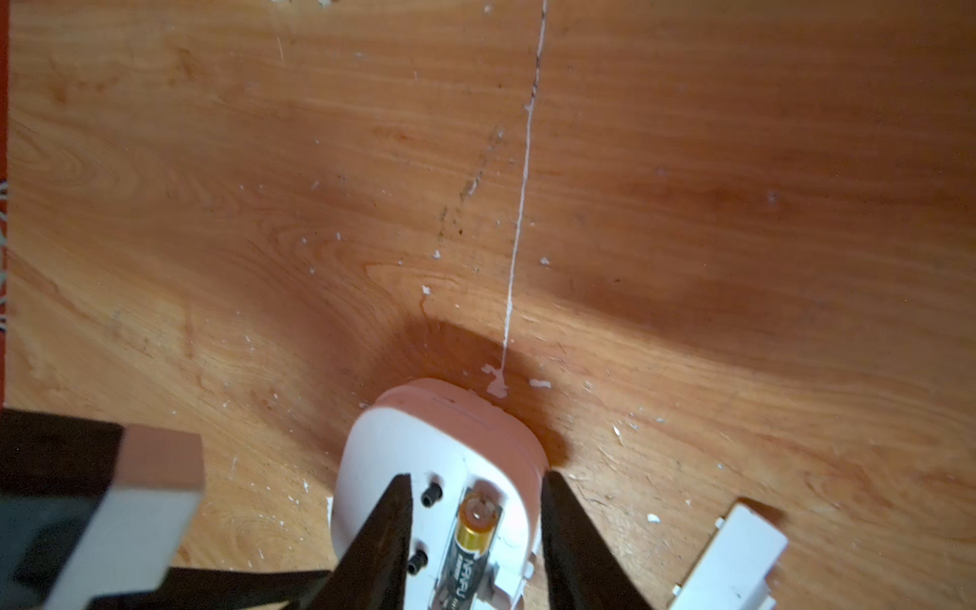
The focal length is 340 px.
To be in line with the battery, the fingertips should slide 0.005 m left.
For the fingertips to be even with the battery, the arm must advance 0.011 m.
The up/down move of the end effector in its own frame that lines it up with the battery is 0.052 m down.
